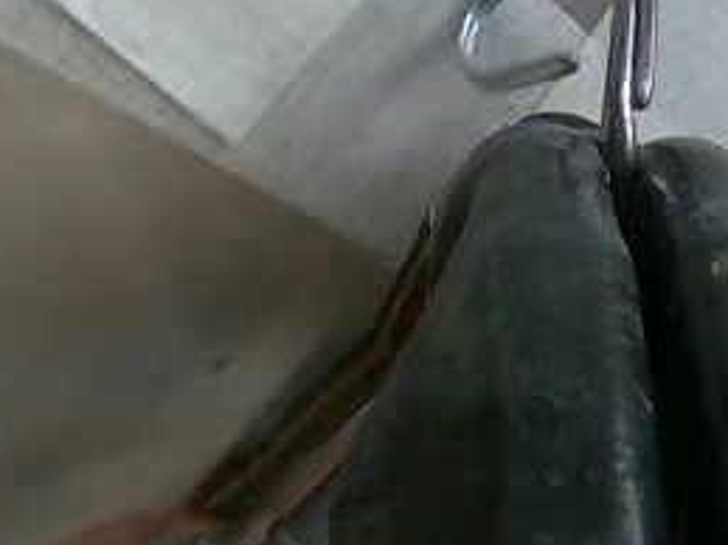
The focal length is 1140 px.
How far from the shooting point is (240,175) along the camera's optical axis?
104 millimetres

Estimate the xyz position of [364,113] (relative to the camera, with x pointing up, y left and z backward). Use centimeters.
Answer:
(1.5, 0.0, -10.6)

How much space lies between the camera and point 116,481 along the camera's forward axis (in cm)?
12.0

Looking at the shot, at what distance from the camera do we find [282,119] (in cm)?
10.3

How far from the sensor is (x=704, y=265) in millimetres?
77

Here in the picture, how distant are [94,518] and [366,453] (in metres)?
0.061

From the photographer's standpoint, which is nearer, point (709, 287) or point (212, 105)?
point (709, 287)

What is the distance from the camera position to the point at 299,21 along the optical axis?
0.098 m

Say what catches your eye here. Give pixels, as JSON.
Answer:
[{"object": "key ring", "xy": [636, 46]}]

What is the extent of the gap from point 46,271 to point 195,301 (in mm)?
15

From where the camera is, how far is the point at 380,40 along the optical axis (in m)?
0.102

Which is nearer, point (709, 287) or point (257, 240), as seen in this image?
point (709, 287)

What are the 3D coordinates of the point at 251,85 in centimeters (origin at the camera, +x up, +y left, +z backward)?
(1.6, 1.0, -9.9)

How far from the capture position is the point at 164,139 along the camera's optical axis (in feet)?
0.324

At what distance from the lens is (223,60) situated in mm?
97

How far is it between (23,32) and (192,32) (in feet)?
0.043
